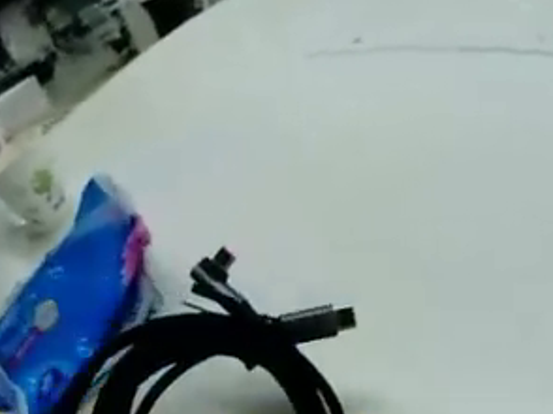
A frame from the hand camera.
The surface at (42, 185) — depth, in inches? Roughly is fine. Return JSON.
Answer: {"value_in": 12}
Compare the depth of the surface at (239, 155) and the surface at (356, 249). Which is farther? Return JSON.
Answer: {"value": "surface at (239, 155)"}
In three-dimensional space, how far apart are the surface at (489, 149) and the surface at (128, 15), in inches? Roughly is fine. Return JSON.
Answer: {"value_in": 149}
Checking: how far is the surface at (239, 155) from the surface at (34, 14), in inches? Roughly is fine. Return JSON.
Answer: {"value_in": 190}
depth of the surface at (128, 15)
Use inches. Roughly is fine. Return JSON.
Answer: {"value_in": 127}
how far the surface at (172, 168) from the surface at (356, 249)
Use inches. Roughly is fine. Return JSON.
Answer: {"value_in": 8}
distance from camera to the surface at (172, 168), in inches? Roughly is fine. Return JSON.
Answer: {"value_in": 13}
